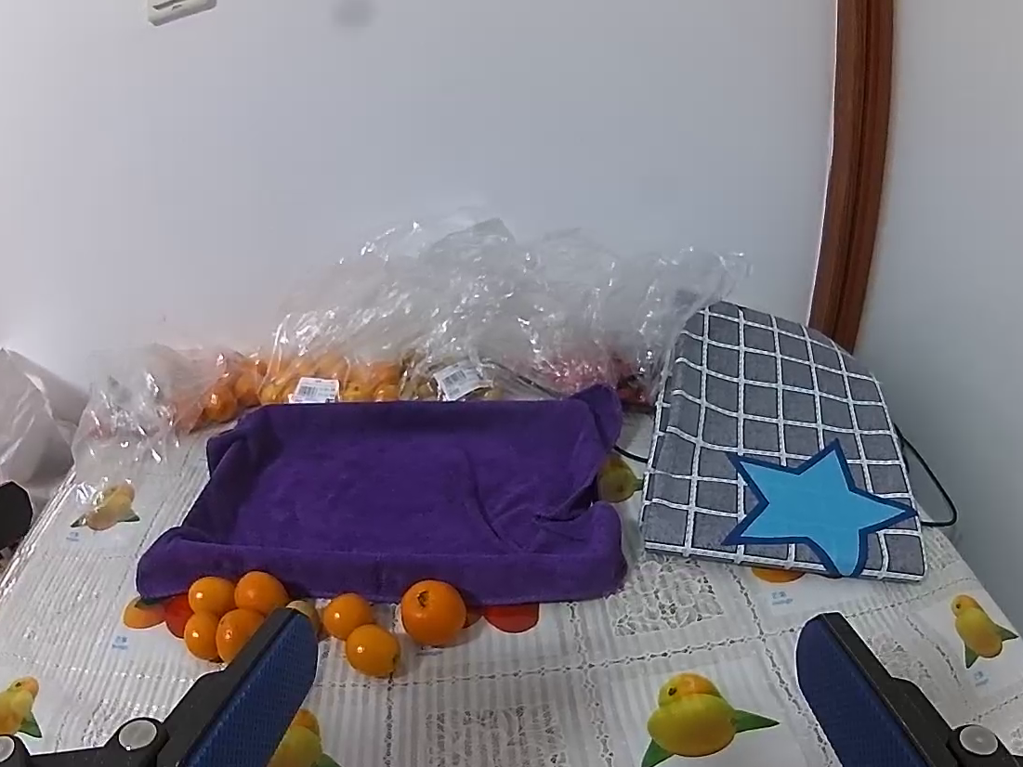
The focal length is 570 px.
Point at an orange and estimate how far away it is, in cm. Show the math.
Position in the image: (431, 610)
Edges: (408, 589), (456, 637)
Apparent size = √((456 - 408)² + (637 - 589)²) = 68 px
Physical size ≈ 4.3 cm
Distance = focal length × physical size / apparent size = 570 × 4.3 / 68 = 36.0 cm
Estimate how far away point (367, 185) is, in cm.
57.9
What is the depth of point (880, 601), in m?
0.378
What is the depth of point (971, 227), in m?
0.449
